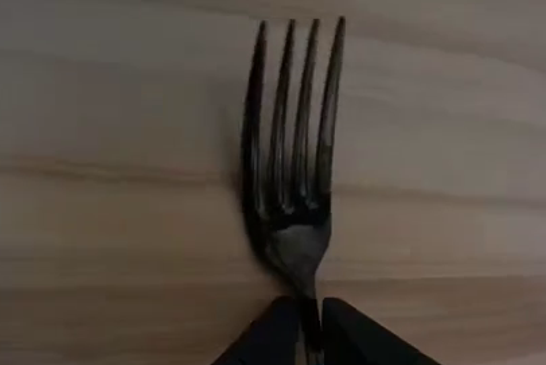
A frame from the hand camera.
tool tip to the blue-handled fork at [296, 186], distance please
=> ~3.5cm
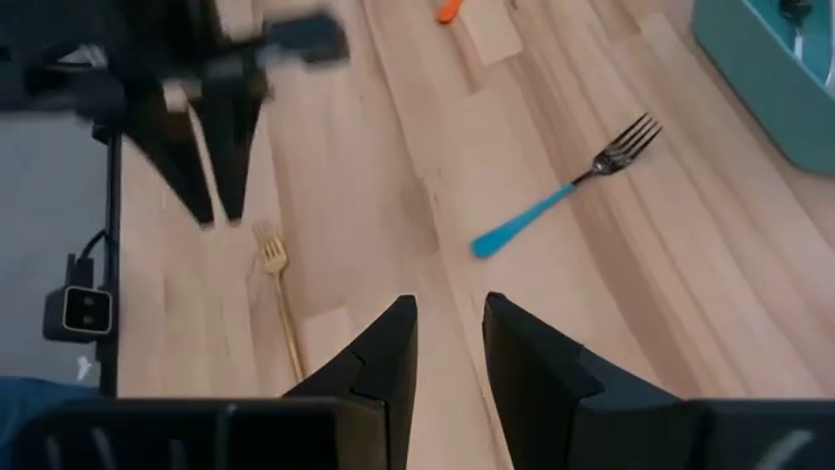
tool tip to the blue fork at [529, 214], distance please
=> ~25.3cm
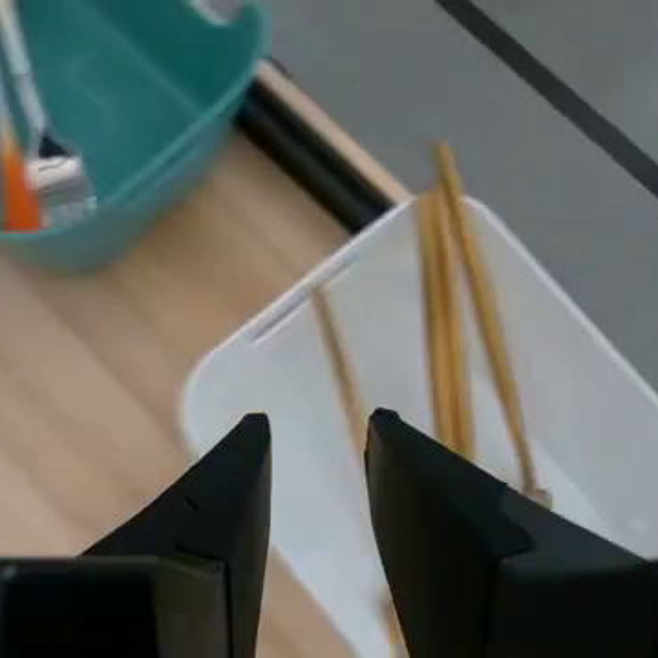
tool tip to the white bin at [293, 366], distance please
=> ~16.4cm
